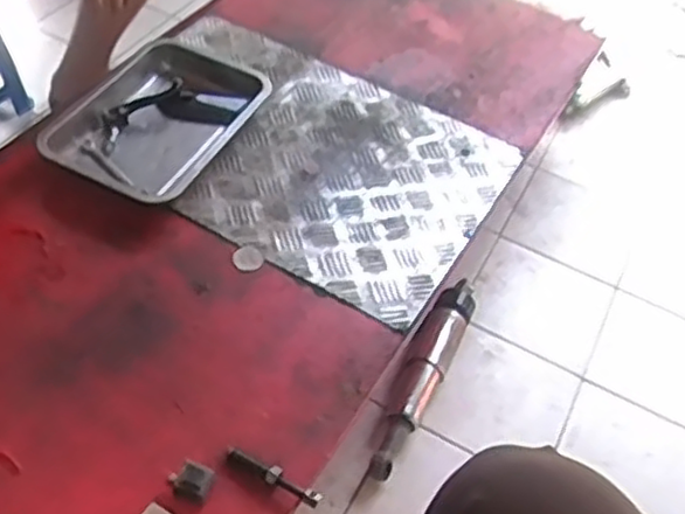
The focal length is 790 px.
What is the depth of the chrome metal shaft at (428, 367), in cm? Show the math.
Endpoints: (465, 280), (371, 478)
True span ≈ 30.4 cm
Span in the image = √((465 − 371)² + (478 − 280)²) = 219 px
Distance from the camera = focal length × true span ÷ span in the image = 790 × 30.4 ÷ 219 = 109.7 cm
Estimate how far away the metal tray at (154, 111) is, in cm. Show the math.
Endpoints: (36, 145), (272, 87)
True span ≈ 34.6 cm
Span in the image = √((272 − 36)² + (145 − 87)²) = 243 px
Distance from the camera = focal length × true span ÷ span in the image = 790 × 34.6 ÷ 243 = 112.5 cm
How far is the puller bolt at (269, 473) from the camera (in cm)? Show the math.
Endpoints: (227, 450), (321, 500)
True span ≈ 10.7 cm
Span in the image = √((321 − 227)² + (500 − 450)²) = 106 px
Distance from the camera = focal length × true span ÷ span in the image = 790 × 10.7 ÷ 106 = 79.7 cm
